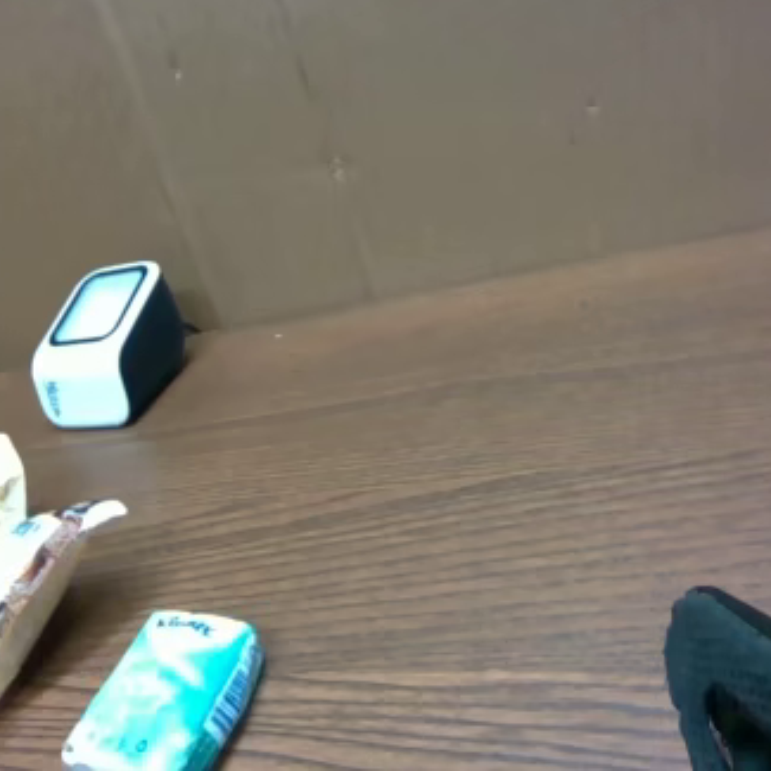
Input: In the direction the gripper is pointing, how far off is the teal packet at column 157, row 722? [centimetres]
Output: 13.3 centimetres
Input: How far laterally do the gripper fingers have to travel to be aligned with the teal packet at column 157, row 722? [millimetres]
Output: 56 millimetres left
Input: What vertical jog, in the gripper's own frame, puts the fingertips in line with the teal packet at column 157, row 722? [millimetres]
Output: 182 millimetres down
